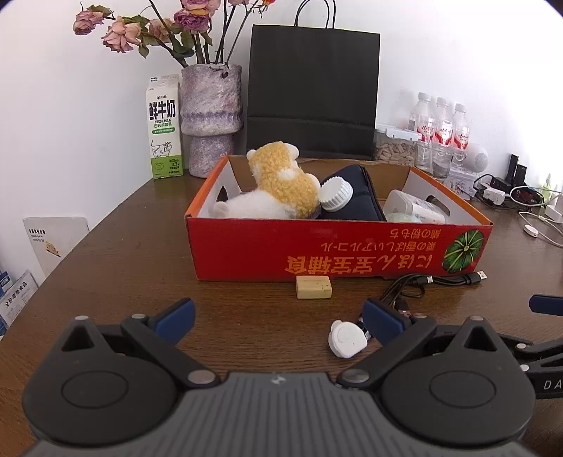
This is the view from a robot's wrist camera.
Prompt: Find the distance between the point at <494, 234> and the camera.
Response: 14 inches

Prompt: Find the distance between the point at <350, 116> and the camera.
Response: 18 inches

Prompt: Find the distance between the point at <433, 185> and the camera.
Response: 14 inches

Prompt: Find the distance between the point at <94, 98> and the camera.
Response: 20 inches

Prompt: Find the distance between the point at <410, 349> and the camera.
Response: 3 inches

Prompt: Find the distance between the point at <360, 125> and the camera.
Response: 19 inches

